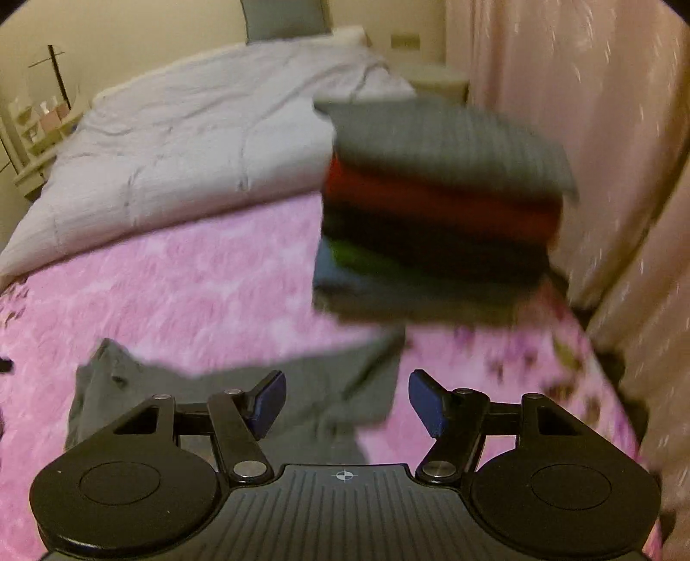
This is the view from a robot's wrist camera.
Question: How far into the scene is the pale grey quilted duvet at column 194, row 143, counting from the camera?
Answer: 683 mm

Question: how far away is the grey garment at column 215, row 382 from the camera in this shot
Answer: 403 mm

